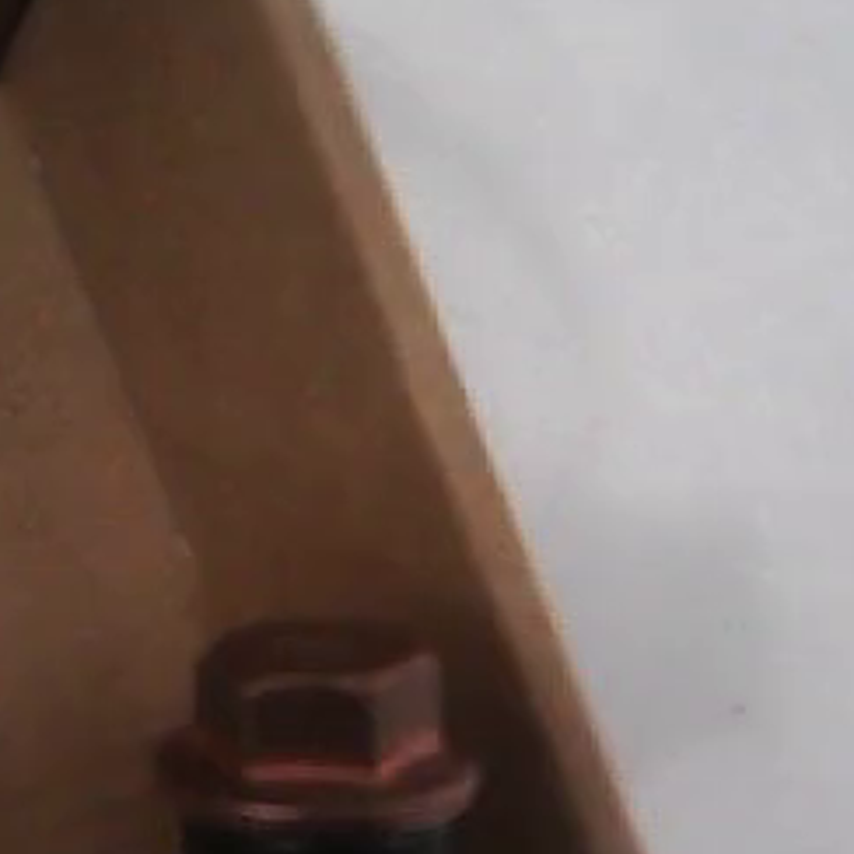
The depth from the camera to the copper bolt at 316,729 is 4.1 inches.
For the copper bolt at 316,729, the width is 0.6 inches.
